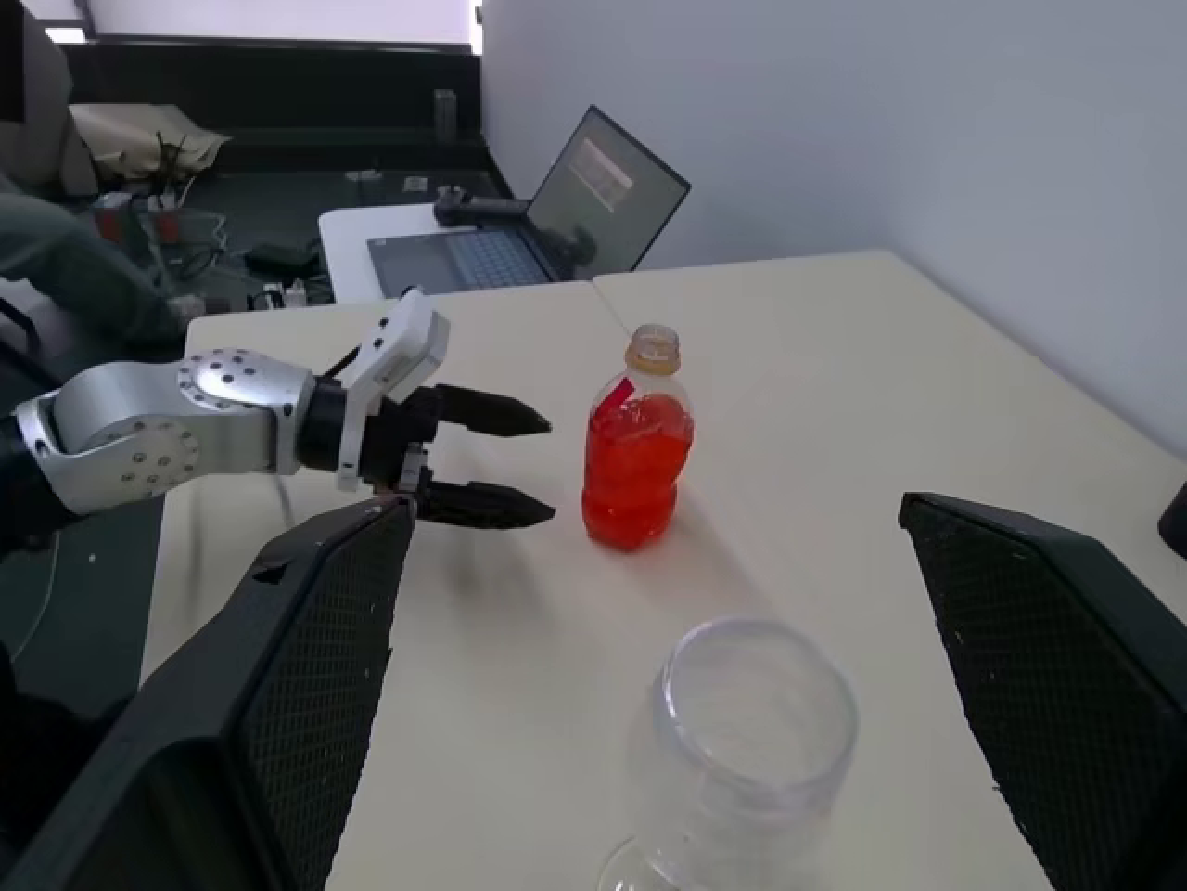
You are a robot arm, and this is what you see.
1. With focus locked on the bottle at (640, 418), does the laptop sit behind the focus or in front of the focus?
Behind the focus.
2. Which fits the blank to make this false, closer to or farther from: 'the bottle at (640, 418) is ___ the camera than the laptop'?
Farther from.
